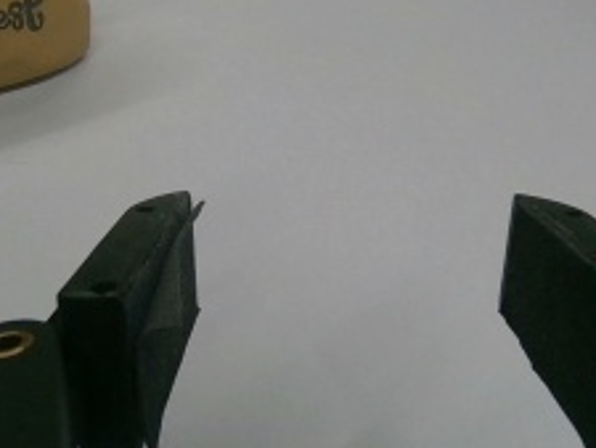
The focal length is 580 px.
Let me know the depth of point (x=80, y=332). Its depth is about 70 mm.
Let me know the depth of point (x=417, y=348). Its depth is about 174 mm.
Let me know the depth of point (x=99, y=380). Its depth is about 72 mm.
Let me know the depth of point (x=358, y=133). Its depth is about 240 mm.
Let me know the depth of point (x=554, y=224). Its depth is about 89 mm.
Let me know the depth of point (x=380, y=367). Its depth is about 168 mm.
